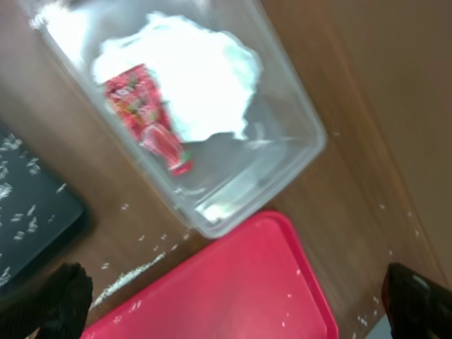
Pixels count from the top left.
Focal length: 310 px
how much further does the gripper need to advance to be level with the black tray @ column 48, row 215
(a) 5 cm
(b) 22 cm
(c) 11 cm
(b)
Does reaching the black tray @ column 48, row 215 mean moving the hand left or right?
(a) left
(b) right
(a)
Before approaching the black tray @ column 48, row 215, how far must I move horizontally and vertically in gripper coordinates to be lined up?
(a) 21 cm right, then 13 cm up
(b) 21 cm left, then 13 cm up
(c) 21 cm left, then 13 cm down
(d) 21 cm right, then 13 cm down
(c)
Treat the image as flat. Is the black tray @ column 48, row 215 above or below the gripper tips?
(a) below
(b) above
(b)
